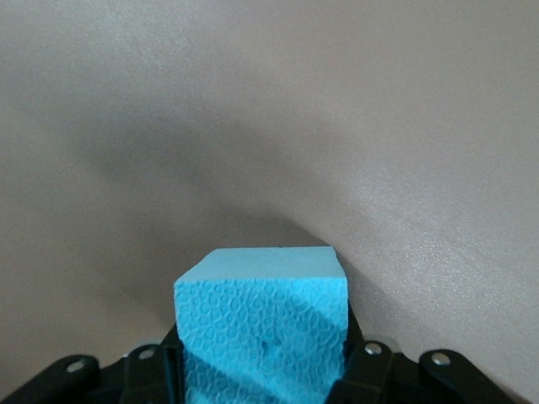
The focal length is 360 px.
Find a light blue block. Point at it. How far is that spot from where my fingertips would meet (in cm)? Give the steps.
Where the fingertips would meet: pixel (270, 312), depth ≈ 16.4 cm
Light blue block: pixel (261, 312), depth ≈ 12.1 cm
Forward = object depth - fingertip depth = 12.1 - 16.4 = -4.3 cm
Right of the fingertips ≈ 0.0 cm
Down from the fingertips ≈ -1.6 cm
Total distance = √(forward² + right² + down²) = √((-4.3)² + 0.0² + (-1.6)²) = 4.6 cm
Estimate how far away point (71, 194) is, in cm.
18.1
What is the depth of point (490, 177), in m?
0.175
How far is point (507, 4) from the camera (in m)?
0.175
